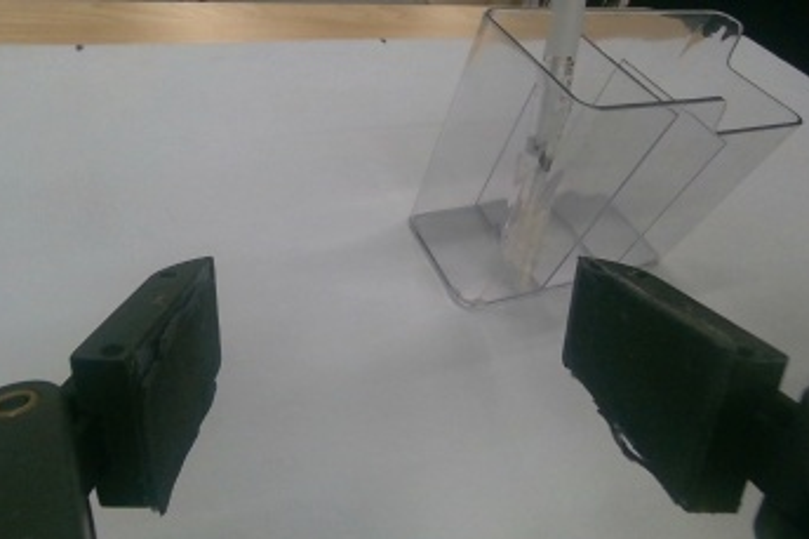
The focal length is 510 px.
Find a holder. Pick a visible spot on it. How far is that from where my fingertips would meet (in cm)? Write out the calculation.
Where the fingertips would meet: pixel (386, 291), depth: about 11.2 cm
Holder: pixel (671, 123), depth: about 16.3 cm
Ahead = object depth - fingertip depth = 16.3 - 11.2 = 5.1 cm
Right of the fingertips: about 9.7 cm
Down from the fingertips: about -5.3 cm
Distance = sqrt(ahead^2 + right^2 + down^2) = sqrt(5.1^2 + 9.7^2 + (-5.3)^2) = 12.2 cm
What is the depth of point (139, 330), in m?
0.070
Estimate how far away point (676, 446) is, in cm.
7.2
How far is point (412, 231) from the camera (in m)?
0.250
